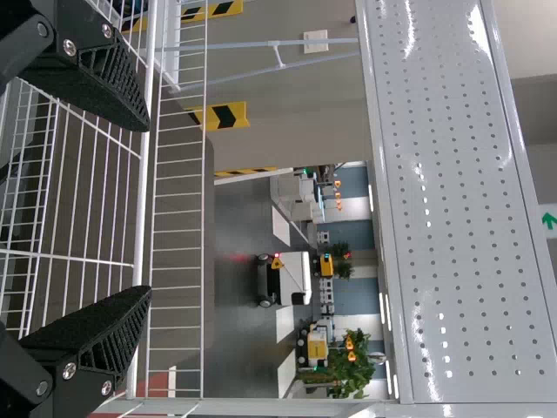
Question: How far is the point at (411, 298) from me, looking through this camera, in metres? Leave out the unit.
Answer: 0.418

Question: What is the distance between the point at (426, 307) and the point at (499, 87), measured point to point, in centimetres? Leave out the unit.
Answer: 31.6

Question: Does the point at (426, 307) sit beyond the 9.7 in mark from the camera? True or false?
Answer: True.

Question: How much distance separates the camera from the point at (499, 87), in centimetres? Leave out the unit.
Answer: 46.5

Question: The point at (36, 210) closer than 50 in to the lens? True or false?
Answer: True.

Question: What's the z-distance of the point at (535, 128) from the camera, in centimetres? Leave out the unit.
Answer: 191.8

